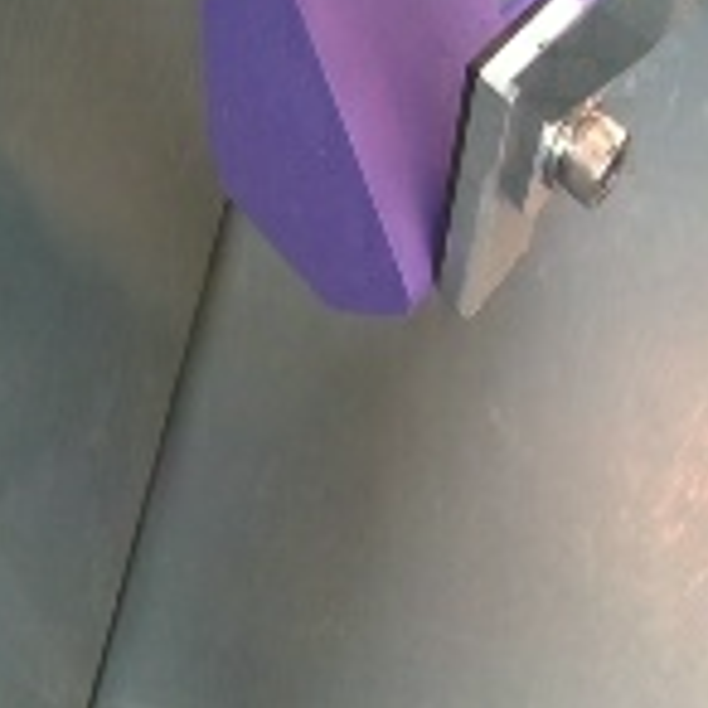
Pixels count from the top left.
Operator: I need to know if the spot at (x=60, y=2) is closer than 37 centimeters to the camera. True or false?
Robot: true
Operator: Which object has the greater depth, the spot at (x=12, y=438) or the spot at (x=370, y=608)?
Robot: the spot at (x=370, y=608)
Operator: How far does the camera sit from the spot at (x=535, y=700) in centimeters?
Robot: approx. 18.8 centimeters
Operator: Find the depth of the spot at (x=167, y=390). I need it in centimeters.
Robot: approx. 20.2 centimeters
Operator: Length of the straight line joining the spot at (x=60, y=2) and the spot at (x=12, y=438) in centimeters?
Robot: approx. 8.8 centimeters
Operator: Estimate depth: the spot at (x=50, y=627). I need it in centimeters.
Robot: approx. 16.4 centimeters
